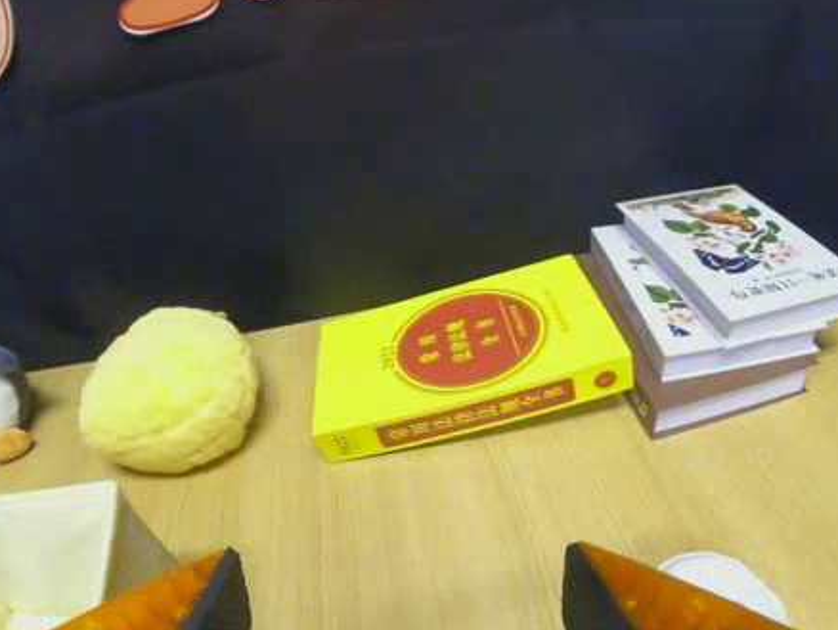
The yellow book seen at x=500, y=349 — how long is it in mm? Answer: 259
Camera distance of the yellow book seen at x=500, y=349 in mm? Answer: 505
